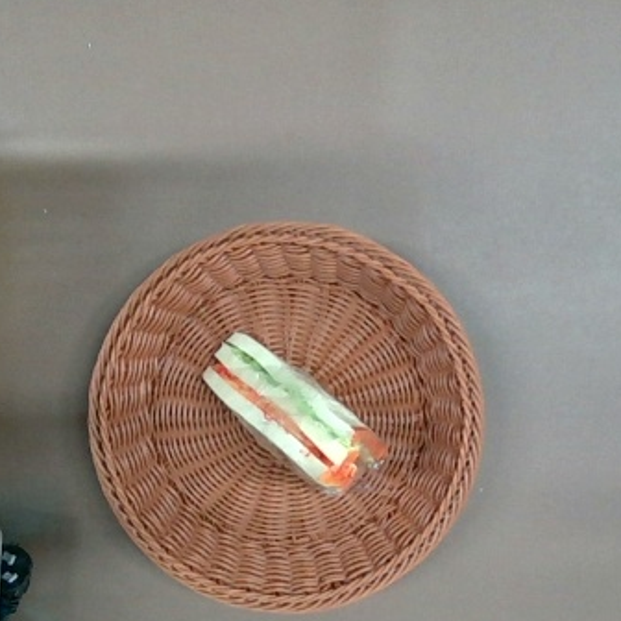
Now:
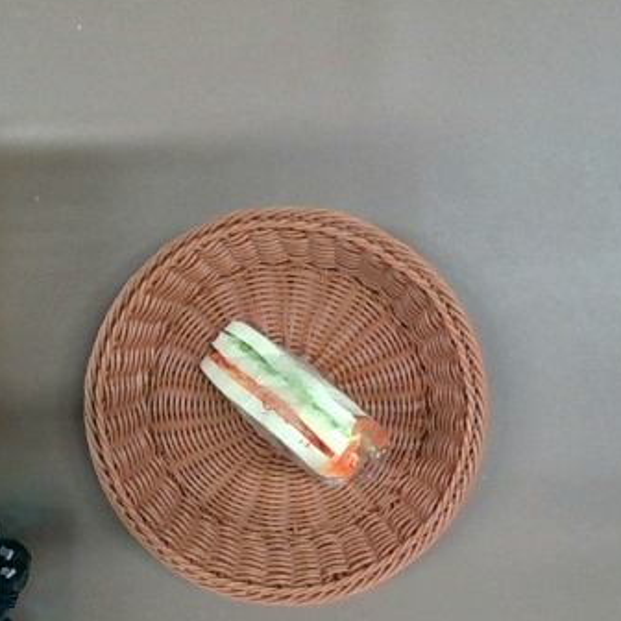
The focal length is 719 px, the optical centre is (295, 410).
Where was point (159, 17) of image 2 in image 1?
[168, 36]
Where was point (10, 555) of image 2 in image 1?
[12, 560]
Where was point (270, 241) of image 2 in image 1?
[273, 255]
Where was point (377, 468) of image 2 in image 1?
[375, 479]
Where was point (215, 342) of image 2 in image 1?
[217, 353]
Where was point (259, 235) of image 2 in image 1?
[262, 249]
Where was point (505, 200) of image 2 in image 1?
[503, 218]
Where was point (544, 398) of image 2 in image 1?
[539, 412]
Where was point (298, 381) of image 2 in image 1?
[298, 392]
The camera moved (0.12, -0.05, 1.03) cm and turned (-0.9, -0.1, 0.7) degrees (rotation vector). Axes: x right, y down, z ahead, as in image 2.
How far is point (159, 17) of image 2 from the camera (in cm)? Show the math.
In image 1: (168, 36)
Lens distortion: small
With the camera's turn undone = (168, 36) rotated by (0.9, 0.1, -0.7) degrees = (164, 23)
Parallax in y = 23 - 17 = 6 px, too small to triangulate
Estimated depth: about 53.3 cm
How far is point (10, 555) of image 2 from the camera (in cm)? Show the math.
In image 1: (12, 560)
Lens distortion: small
With the camera's turn undone = (12, 560) rotated by (0.9, 0.1, -0.7) degrees = (16, 552)
Parallax in x = 16 - 10 = 6 px, too small to triangulate
Estimated depth: about 57.6 cm
